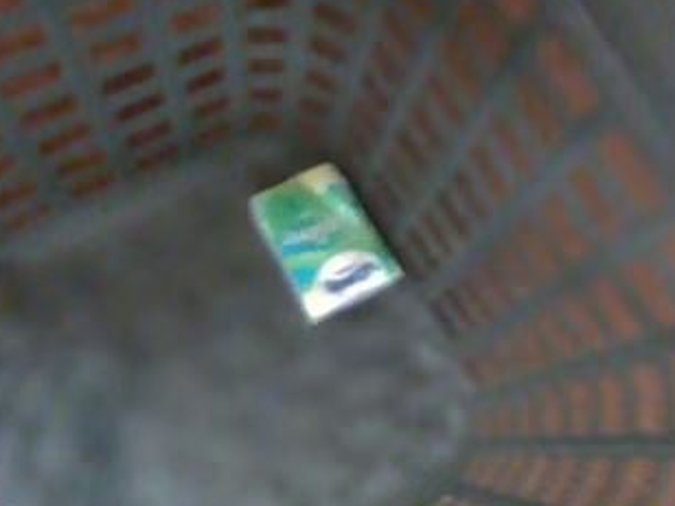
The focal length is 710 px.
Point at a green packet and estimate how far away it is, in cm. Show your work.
Location: (327, 244)
Endpoints: (290, 181), (358, 300)
Size in the image = √((358 - 290)² + (300 - 181)²) = 137 px
Physical size ≈ 7.6 cm
Distance = focal length · physical size / size in the image = 710 · 7.6 / 137 = 39.4 cm
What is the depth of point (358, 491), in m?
0.38
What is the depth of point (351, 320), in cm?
40.3
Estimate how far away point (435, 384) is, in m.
0.40
